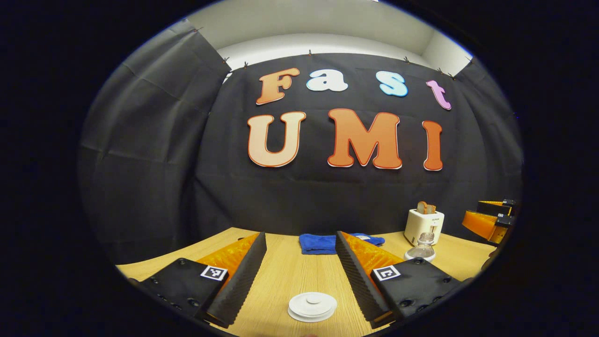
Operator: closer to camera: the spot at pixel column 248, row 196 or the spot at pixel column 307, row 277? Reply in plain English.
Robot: the spot at pixel column 307, row 277
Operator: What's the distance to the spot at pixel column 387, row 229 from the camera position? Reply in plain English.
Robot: Roughly 62.5 centimetres.
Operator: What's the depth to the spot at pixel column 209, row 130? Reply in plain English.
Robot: That's 82.5 centimetres.
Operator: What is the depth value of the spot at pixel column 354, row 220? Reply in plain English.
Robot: Depth: 65.5 centimetres.
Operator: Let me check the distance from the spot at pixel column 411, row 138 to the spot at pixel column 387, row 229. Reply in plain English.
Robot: I get 54.3 centimetres.
